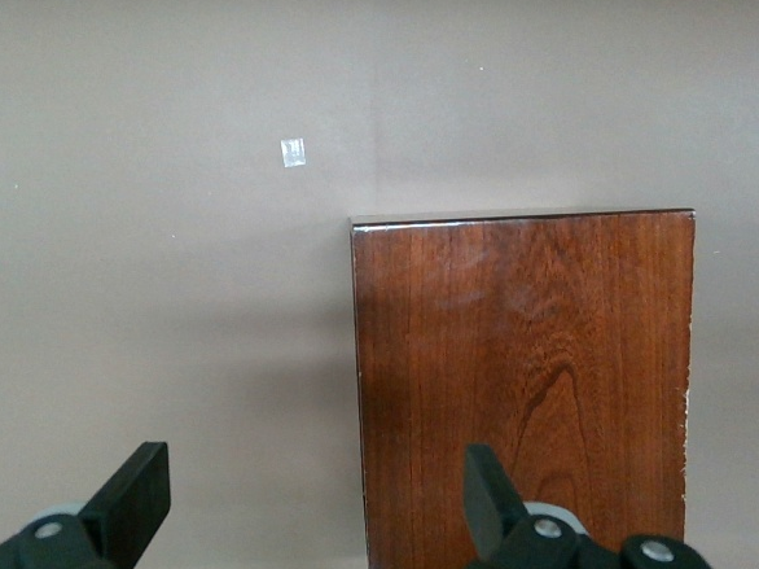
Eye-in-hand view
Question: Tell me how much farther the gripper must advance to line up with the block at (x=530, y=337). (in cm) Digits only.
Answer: 21.4

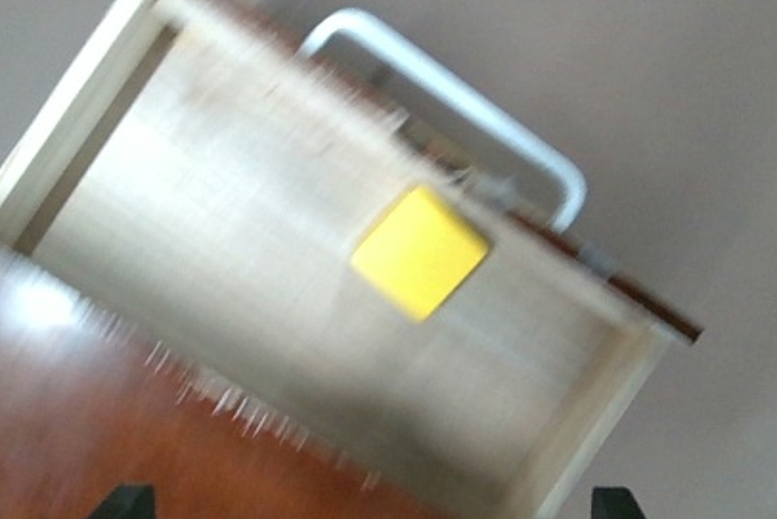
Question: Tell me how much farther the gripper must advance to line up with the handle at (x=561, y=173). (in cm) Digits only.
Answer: 25.4

